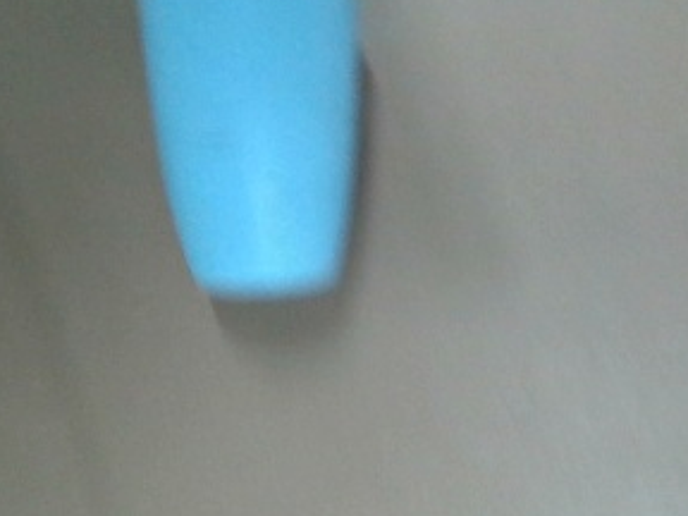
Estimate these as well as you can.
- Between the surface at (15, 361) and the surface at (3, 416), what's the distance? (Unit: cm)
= 2.2
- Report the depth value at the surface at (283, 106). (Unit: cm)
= 30.9
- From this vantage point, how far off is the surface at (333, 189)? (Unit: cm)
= 33.2
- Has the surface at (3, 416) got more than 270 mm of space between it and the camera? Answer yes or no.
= Yes.
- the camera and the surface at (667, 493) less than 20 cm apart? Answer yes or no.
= No.
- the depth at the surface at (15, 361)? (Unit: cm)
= 38.9
